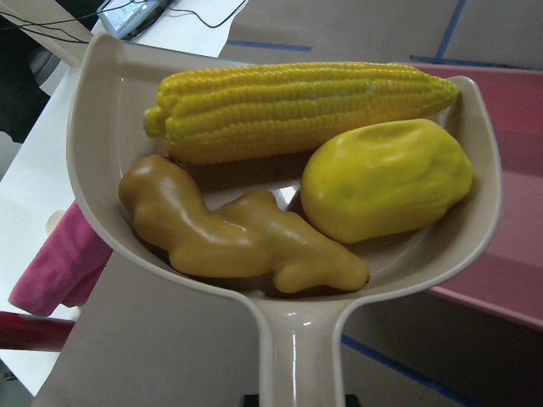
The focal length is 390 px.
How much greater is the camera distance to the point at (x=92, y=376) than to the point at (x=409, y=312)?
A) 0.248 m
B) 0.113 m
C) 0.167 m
C)
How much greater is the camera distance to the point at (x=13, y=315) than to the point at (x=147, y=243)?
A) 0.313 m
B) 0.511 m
B)
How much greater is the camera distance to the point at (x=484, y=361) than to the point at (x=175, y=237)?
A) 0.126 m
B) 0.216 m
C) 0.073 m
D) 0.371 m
B)
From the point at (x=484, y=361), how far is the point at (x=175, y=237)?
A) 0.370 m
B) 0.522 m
A)
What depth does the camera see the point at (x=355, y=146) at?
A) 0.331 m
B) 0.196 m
B)
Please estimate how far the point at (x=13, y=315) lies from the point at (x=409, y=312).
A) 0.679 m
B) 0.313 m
A)
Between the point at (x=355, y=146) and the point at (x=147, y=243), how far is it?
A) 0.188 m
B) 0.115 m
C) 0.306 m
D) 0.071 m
B)
